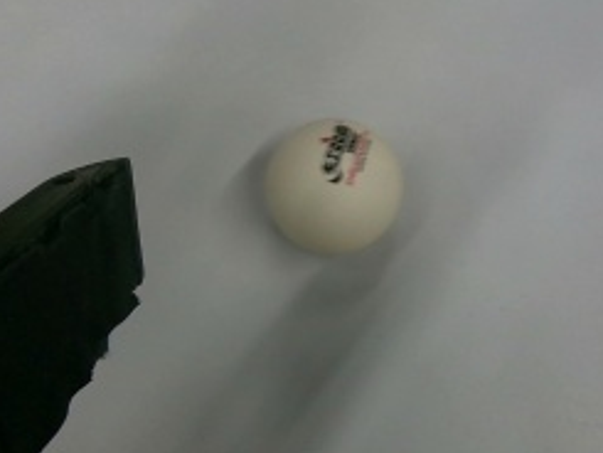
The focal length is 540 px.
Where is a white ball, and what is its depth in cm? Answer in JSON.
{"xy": [335, 188], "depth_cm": 14.0}
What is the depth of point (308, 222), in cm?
14.5
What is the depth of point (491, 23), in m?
0.202
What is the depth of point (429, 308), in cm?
17.2
